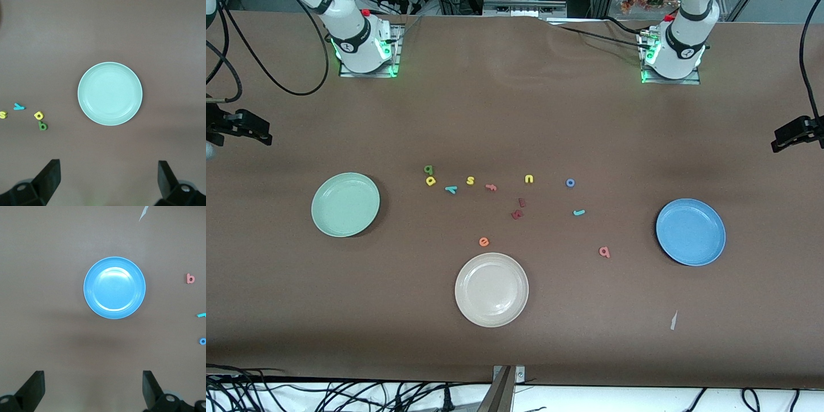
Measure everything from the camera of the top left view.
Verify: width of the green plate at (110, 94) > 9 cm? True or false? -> True
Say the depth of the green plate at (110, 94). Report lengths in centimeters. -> 52.8 cm
